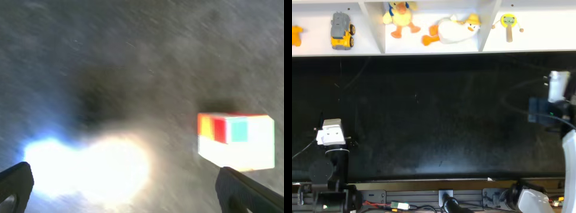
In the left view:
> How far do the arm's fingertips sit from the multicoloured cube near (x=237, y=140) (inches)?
5.3 in
